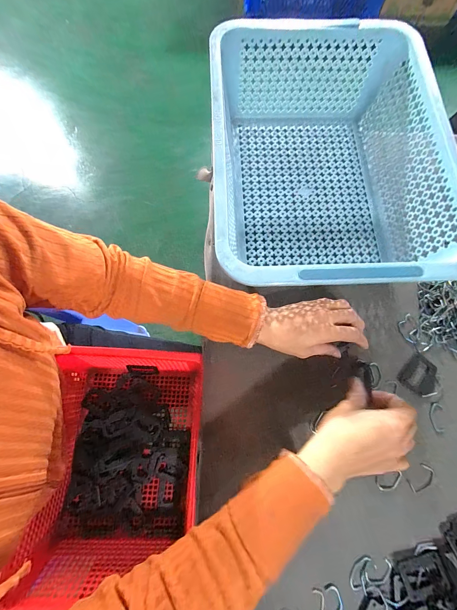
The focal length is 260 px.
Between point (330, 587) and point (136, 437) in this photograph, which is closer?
point (330, 587)

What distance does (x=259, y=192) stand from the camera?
42.0cm

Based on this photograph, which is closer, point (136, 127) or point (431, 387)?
point (431, 387)

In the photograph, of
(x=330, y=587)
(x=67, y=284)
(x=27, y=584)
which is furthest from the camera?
(x=27, y=584)

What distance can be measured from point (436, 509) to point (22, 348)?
1.561 ft

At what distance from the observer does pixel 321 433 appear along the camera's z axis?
265mm

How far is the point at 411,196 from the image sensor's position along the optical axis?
1.180 ft

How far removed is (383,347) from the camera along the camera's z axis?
365 mm

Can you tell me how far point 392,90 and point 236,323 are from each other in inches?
17.70

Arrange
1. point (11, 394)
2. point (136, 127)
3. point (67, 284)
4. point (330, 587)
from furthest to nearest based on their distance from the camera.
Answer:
point (136, 127), point (330, 587), point (67, 284), point (11, 394)

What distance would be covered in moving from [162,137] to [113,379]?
4.192ft

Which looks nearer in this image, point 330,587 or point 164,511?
point 330,587

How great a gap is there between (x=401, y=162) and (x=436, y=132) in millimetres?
52

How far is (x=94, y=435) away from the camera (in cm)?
42.6

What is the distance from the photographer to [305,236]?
40.3cm

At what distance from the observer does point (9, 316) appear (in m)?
0.188

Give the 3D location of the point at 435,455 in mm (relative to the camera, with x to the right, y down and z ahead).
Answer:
(263, 190, 332)

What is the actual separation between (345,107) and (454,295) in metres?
0.374

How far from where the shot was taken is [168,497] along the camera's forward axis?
421mm

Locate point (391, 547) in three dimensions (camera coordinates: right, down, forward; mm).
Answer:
(190, 281, 307)

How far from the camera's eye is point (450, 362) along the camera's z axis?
360 millimetres

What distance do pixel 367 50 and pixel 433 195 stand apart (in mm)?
268

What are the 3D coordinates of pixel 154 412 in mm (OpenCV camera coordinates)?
(-127, 184, 448)
